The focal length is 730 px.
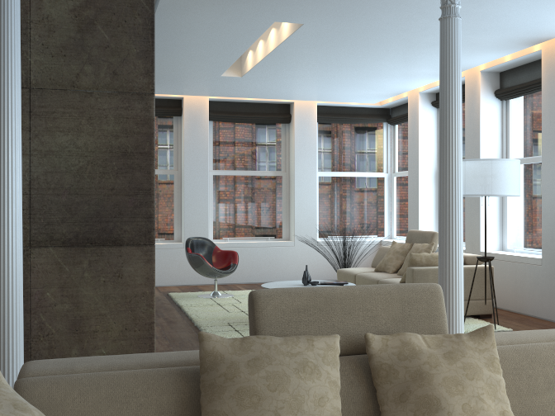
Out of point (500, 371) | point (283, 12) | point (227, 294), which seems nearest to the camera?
point (500, 371)

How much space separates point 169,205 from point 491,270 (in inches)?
238

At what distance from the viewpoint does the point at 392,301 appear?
111 inches

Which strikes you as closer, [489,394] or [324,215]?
[489,394]

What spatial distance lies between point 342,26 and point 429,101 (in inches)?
173

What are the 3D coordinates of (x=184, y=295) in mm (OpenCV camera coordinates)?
(-1283, 1220, 10254)

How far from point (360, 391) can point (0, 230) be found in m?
2.66

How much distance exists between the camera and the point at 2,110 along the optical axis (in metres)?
4.41

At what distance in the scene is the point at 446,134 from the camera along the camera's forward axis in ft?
16.9

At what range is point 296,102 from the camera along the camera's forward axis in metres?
12.2

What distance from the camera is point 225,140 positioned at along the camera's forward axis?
12.3 m

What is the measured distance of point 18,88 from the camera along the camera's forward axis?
4.47 metres

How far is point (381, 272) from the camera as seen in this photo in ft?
31.0

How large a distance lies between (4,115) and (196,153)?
7.40 meters

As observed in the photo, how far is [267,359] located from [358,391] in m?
0.39

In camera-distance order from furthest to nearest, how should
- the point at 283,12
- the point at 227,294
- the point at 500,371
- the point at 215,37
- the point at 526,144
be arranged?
the point at 227,294 → the point at 526,144 → the point at 215,37 → the point at 283,12 → the point at 500,371

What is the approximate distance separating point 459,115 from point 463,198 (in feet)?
17.9

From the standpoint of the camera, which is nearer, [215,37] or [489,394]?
[489,394]

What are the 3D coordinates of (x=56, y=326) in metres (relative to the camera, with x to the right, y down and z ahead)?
(-1.41, 0.76, 4.77)

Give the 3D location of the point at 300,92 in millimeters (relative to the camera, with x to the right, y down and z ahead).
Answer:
(350, -1761, 11193)

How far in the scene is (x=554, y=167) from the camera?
25.4ft

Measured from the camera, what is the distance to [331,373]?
2542 millimetres

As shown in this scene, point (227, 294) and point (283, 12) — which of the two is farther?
point (227, 294)
